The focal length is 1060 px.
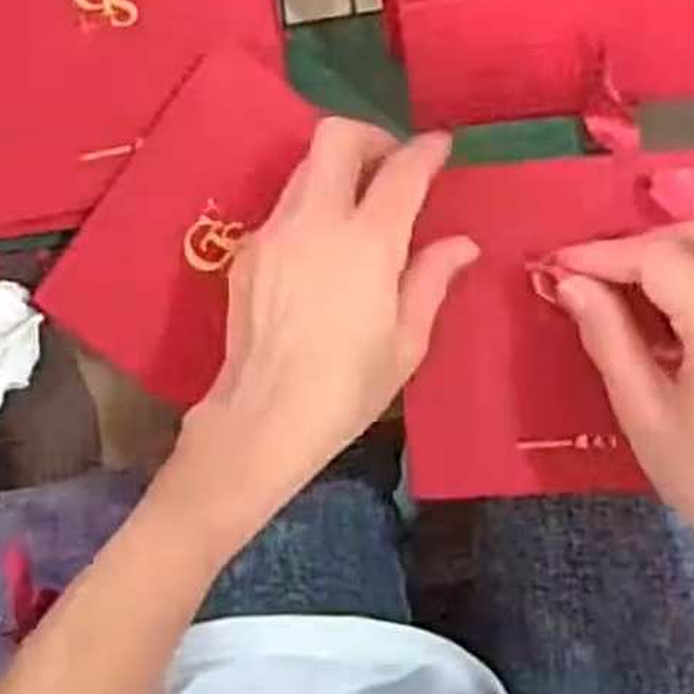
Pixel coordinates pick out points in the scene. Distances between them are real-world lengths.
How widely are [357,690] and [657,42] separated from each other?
345 mm

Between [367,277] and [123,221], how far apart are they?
0.134 meters

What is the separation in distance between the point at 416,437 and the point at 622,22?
7.28 inches

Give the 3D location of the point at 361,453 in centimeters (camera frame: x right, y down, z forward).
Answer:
(0.8, 5.7, 56.1)

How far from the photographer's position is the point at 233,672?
557 millimetres

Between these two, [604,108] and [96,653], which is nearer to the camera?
[96,653]

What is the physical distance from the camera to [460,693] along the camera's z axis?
0.537 metres

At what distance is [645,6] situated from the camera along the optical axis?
411 mm

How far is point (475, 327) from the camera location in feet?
1.464

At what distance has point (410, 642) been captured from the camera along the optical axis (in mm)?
567

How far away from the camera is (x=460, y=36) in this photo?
41.9 centimetres

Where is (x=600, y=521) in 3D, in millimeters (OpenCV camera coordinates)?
(118, 81, 496)

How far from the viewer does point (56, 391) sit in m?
0.489

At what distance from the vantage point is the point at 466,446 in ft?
1.481

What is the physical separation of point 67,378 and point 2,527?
0.427 m

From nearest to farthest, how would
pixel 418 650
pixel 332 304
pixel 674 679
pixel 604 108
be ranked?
pixel 332 304 < pixel 604 108 < pixel 674 679 < pixel 418 650

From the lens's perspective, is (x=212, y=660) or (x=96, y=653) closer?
(x=96, y=653)

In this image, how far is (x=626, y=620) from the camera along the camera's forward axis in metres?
0.499

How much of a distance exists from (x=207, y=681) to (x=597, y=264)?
30.7 centimetres

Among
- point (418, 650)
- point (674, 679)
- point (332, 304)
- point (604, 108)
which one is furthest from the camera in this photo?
point (418, 650)

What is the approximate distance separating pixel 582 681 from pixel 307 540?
15.5 cm

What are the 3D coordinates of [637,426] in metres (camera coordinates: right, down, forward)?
(0.107, 0.030, 0.397)

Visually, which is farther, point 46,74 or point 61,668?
point 46,74
